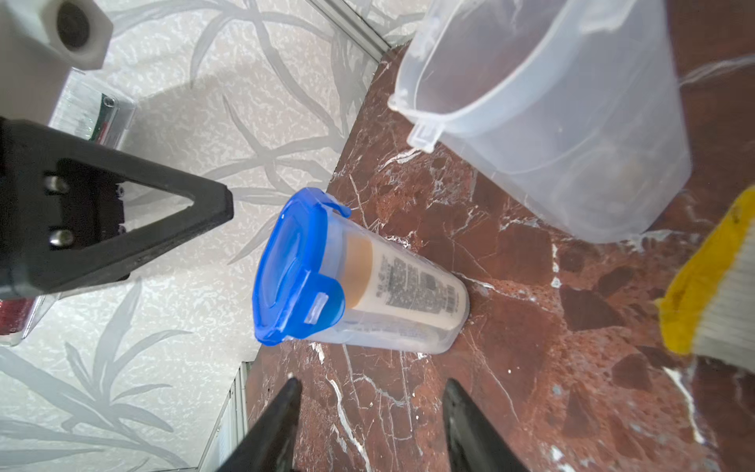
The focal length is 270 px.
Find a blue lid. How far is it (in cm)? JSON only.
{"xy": [297, 299], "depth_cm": 12.6}
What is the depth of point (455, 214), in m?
0.255
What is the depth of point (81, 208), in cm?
12.0
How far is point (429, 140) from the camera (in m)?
0.100
